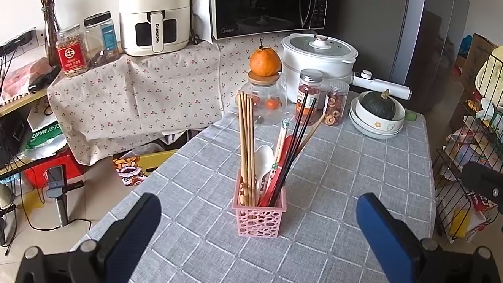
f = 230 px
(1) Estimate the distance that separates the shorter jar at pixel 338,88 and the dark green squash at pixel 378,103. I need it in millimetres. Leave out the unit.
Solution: 116
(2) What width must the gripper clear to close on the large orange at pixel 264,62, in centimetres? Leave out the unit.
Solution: 7.6
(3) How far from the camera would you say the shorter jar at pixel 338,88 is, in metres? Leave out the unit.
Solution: 0.574
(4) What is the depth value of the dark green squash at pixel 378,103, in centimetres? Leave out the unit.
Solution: 55.2
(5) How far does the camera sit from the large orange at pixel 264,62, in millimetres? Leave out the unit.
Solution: 546
